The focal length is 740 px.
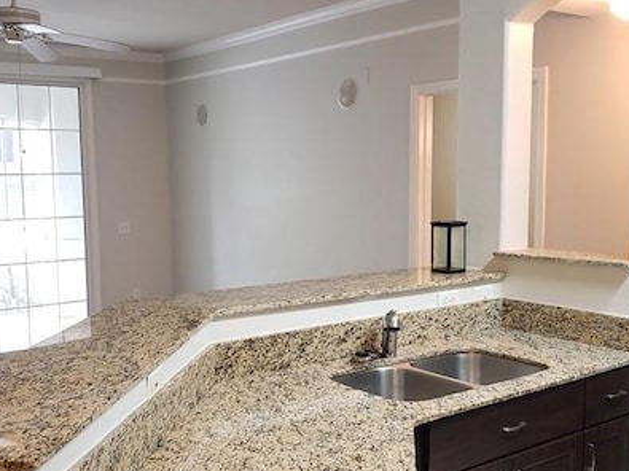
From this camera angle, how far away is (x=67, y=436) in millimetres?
1207

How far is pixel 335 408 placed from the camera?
203 cm

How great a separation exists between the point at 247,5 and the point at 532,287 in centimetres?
288

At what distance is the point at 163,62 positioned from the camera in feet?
22.9

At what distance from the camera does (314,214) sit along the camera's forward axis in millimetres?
5427

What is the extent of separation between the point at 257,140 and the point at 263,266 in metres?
1.00

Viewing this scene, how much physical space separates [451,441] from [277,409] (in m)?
0.50

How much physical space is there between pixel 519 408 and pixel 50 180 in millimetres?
5217

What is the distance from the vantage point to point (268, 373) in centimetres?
239

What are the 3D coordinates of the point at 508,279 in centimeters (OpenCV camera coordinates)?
(80, 18, 313)

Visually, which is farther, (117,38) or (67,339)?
(117,38)

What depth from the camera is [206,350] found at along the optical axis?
2200 millimetres

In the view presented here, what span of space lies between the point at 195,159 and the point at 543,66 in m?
3.46

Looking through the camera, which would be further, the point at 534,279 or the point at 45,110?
the point at 45,110

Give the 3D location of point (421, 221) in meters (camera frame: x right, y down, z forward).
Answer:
(0.65, -0.08, 4.60)

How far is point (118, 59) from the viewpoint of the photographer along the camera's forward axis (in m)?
6.71

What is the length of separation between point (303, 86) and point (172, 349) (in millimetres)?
3859

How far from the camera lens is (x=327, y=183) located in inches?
209

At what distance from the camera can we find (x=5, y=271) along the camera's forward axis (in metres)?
6.22

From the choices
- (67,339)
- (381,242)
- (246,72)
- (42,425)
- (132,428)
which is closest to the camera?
(42,425)

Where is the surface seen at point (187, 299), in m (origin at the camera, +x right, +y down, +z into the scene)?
(-0.43, 0.22, 2.50)

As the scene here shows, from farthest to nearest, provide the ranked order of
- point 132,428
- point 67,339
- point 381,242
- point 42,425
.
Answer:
point 381,242 > point 67,339 > point 132,428 > point 42,425

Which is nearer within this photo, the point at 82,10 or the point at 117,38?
the point at 82,10
